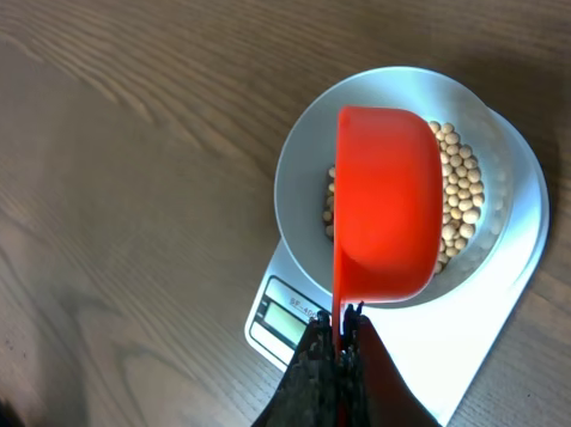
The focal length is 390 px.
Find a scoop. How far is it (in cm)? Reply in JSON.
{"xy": [388, 188], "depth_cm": 9.0}
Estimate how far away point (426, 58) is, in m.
0.269
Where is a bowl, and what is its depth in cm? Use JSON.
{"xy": [415, 90], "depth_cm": 19.6}
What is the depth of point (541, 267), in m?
0.229
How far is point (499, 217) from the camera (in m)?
0.169
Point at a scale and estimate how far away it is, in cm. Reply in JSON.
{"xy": [439, 333], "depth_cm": 22.9}
